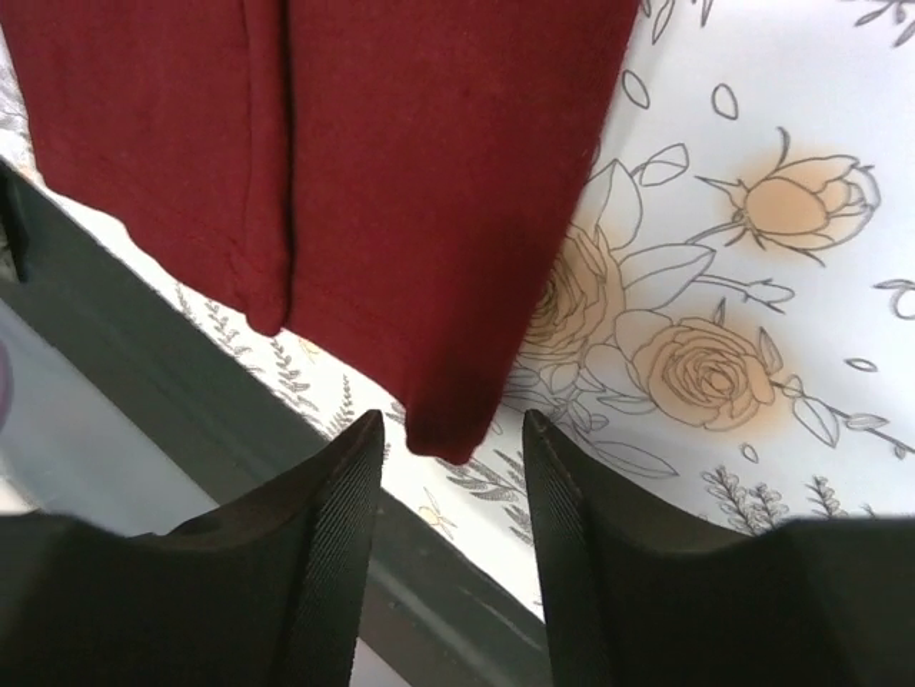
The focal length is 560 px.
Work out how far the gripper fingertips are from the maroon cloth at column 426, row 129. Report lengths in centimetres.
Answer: 7.3 centimetres
